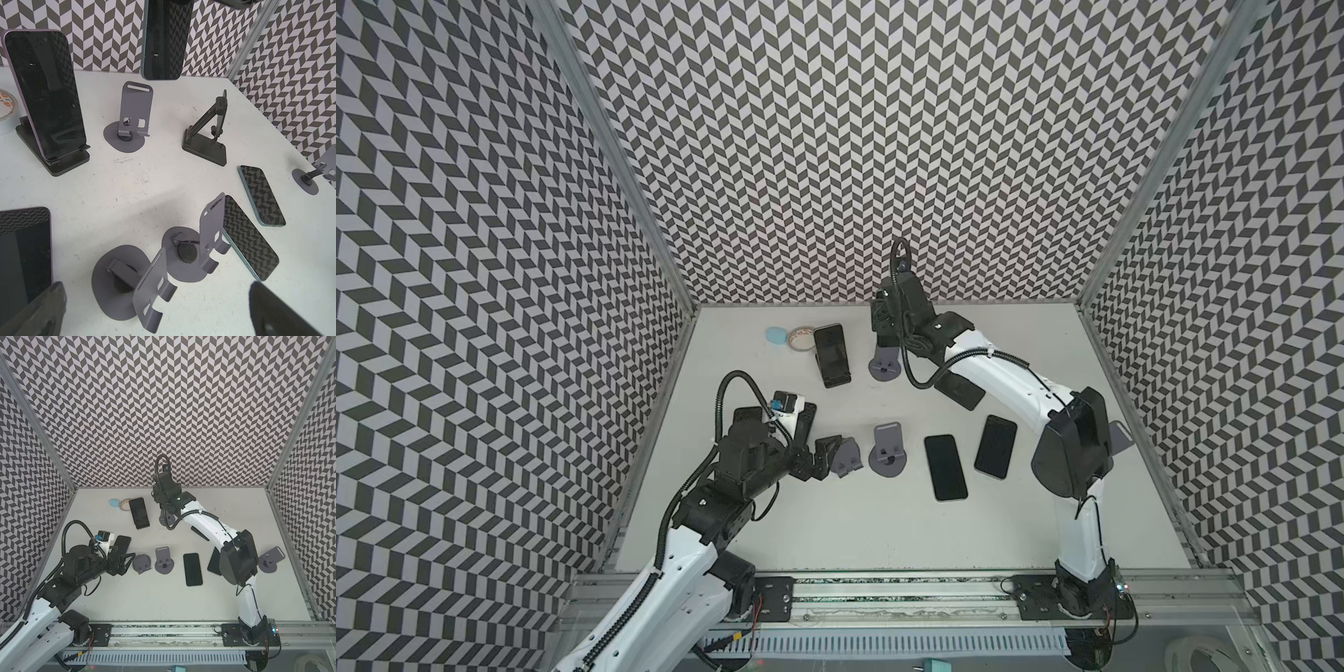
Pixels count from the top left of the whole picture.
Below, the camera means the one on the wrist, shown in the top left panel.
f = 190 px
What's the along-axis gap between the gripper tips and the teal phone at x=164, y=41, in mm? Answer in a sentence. Only counting the approach direction, the teal phone at x=164, y=41 is forward of the fingertip plane by 237 mm.
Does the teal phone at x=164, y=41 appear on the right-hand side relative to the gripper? yep
